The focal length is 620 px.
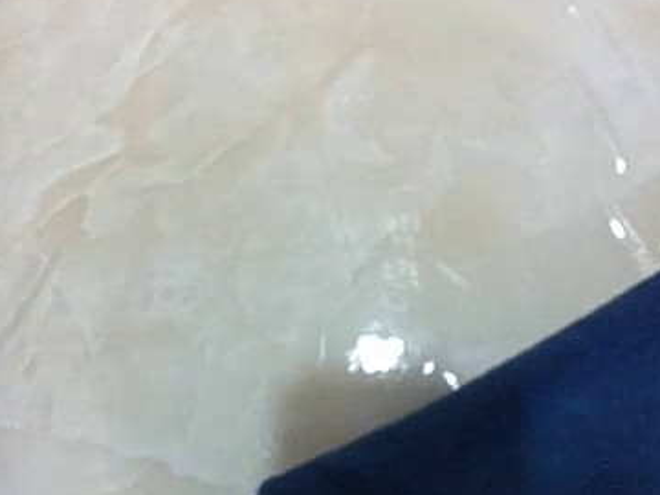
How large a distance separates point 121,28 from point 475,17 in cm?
8.1

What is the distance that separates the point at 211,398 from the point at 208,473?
14 mm

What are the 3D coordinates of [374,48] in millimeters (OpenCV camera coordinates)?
(9, -43, 130)

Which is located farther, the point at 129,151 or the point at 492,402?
the point at 129,151

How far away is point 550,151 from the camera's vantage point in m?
0.121

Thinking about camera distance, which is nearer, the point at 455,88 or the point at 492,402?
the point at 492,402

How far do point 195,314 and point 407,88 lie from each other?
0.206ft

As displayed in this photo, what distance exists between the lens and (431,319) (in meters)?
0.114

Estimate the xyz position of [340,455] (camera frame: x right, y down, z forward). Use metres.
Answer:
(0.002, 0.037, 0.108)

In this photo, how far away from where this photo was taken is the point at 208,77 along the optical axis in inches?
5.15

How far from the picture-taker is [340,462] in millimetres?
107

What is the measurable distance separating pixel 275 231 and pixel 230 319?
19mm

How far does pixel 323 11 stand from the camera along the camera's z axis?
0.437 feet

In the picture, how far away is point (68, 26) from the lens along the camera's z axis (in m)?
0.139

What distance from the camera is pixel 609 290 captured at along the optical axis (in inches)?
4.45

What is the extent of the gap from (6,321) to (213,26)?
79 millimetres

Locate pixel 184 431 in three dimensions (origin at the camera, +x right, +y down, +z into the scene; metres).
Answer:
(-0.028, 0.034, 0.112)

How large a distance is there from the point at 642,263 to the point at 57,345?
0.119 meters

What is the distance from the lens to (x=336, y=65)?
129 mm

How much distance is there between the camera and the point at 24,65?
0.137 meters
